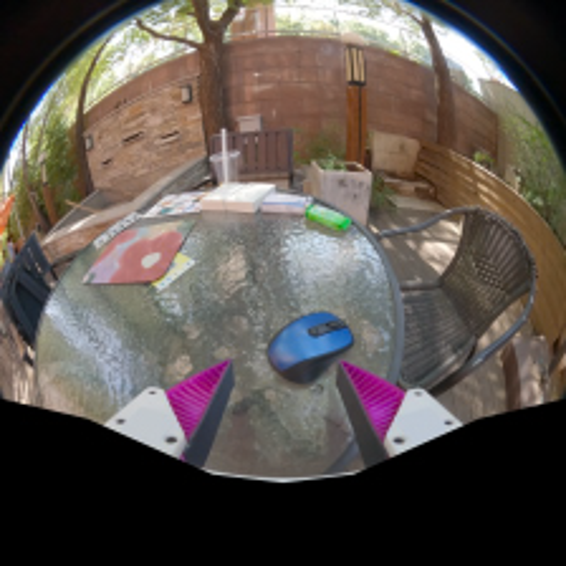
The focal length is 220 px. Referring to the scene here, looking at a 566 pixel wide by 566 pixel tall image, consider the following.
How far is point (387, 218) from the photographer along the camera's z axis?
77.79 inches

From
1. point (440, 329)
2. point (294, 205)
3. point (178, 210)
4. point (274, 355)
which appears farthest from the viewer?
point (440, 329)

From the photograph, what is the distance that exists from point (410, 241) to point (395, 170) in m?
1.861

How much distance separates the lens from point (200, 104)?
205.4 cm

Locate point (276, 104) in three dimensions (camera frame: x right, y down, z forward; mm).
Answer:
(-95, -2522, 2375)

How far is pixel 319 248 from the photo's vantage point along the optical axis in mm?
364

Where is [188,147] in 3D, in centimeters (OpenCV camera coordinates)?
(-139.9, -197.8, 258.3)

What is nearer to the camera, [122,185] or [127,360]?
[127,360]

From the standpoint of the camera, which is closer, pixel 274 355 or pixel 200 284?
pixel 274 355

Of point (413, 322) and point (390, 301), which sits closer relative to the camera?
point (390, 301)

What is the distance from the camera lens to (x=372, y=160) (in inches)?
106.69

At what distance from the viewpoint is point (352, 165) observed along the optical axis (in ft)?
5.680

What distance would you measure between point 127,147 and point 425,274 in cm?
428.6

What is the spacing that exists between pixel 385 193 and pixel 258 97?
221.4 centimetres

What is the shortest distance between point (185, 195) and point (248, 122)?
8.883 ft

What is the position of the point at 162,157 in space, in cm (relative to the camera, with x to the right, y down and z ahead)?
(-186.0, -192.2, 262.9)

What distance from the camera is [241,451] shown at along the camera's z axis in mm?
153

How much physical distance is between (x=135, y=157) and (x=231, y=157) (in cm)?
346.4

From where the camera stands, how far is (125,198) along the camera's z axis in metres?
2.980

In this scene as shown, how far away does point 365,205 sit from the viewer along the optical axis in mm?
1672

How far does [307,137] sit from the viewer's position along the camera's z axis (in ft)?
8.984

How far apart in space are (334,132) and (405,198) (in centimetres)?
142.3

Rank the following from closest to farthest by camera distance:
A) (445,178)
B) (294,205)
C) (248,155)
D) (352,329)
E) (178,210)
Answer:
(352,329) → (294,205) → (178,210) → (248,155) → (445,178)
